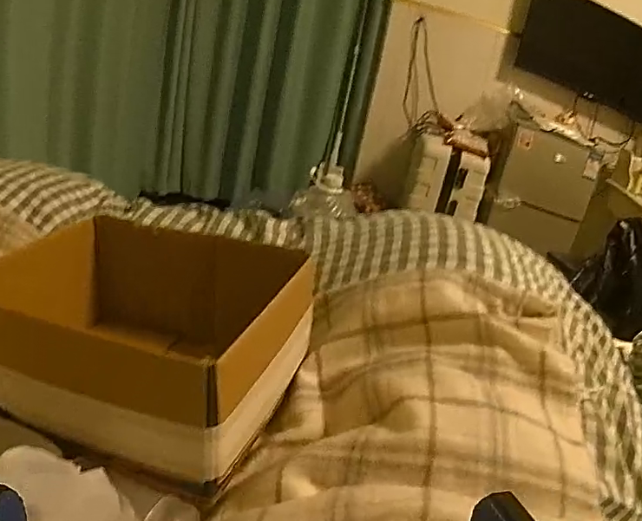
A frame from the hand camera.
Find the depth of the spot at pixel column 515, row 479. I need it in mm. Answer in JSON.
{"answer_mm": 300}
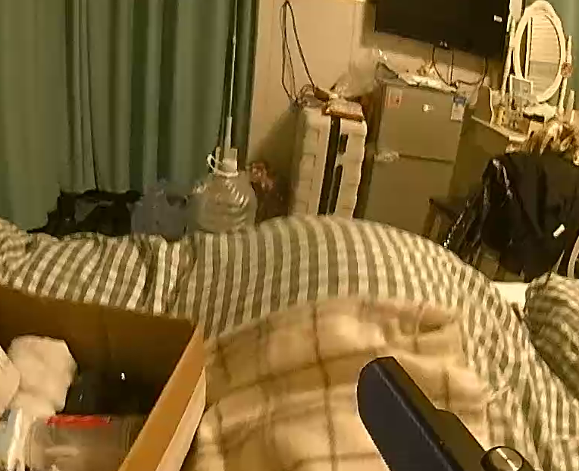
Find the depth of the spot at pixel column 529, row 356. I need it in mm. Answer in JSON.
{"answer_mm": 498}
